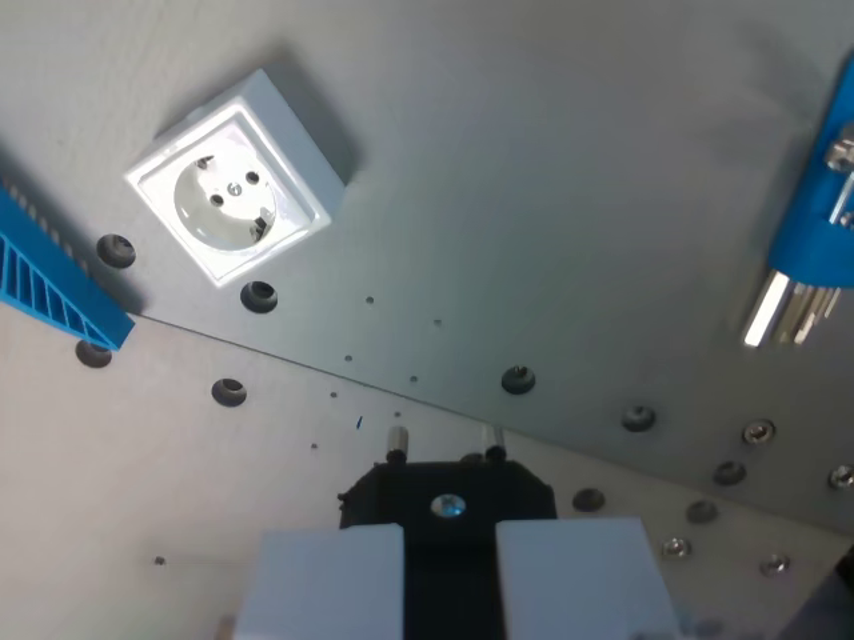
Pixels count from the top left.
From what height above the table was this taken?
36.4 cm.
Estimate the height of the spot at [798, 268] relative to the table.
1.8 cm.
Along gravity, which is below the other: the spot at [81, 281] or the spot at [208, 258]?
The spot at [81, 281].
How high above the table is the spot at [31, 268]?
3.3 cm.
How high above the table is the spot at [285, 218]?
5.3 cm.
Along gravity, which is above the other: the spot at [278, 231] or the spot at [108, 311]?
The spot at [278, 231].
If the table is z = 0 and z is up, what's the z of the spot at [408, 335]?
0.0 cm.
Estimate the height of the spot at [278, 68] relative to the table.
0.0 cm.
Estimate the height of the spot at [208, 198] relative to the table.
3.6 cm.
